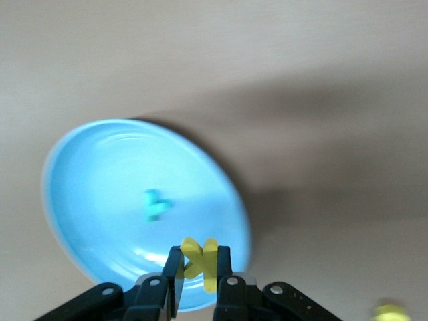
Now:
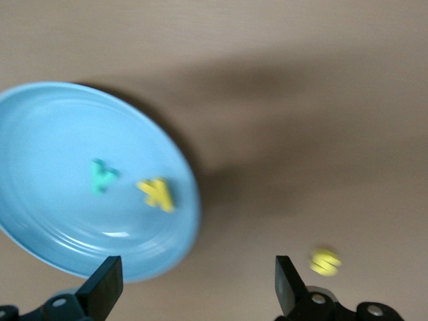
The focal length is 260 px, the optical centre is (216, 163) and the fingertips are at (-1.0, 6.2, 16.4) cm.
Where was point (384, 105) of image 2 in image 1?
out of view
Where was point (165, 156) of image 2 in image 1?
[211, 181]
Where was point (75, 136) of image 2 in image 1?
[131, 165]
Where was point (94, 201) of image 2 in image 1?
[147, 228]
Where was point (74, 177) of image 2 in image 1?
[129, 204]
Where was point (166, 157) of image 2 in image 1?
[211, 181]
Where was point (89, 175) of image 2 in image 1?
[143, 203]
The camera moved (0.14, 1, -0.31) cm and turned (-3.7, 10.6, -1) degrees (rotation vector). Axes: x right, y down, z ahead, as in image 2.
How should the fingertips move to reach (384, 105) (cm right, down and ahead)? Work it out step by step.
Same point in image 1: out of view, so can't triangulate
Depth ≈ 19.5 cm
Right of the camera ≈ 12.8 cm
Down from the camera ≈ -4.4 cm
Offset = (right, down, depth) - fingertips = (12.8, -4.4, 19.5) - (-1.0, 6.2, 16.4) = (13.8, -10.6, 3.1) cm
If I closed now, would that point be between the fingertips? no
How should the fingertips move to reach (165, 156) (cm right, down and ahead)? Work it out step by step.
Same point in image 1: (211, 181)
Lens distortion: small
Without the rotation = (211, 181) rotated by (3.7, -10.6, 1) degrees = (162, 164)
Parallax in y = 164 - 156 = 8 px, too small to triangulate
Depth ≈ 20.8 cm
Right of the camera = (x - centre x) · depth / focal length = (165 - 216) · 20.8 / 260 = -4.1 cm
Down from the camera = (y - centre y) · depth / focal length = (156 - 163) · 20.8 / 260 = -0.6 cm
Offset = (right, down, depth) - fingertips = (-4.1, -0.6, 20.8) - (-1.0, 6.2, 16.4) = (-3.1, -6.8, 4.4) cm
If I closed now, would that point be between the fingertips? no
